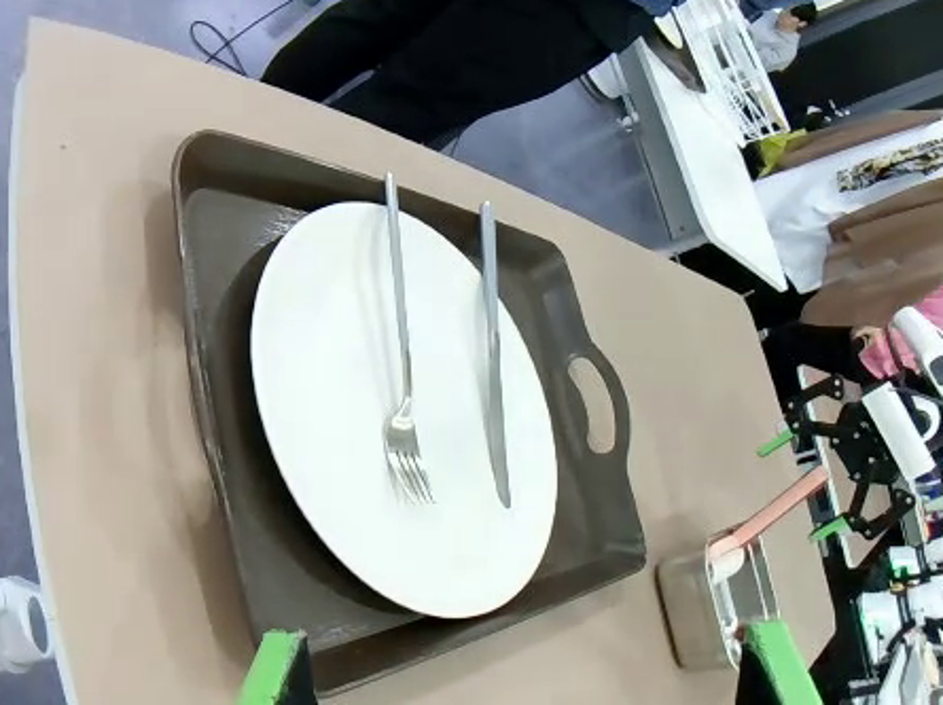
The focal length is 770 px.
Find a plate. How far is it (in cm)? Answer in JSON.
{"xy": [335, 401], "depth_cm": 40.1}
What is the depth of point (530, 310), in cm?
62.2
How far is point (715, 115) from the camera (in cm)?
167.6
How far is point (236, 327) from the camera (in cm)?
37.7
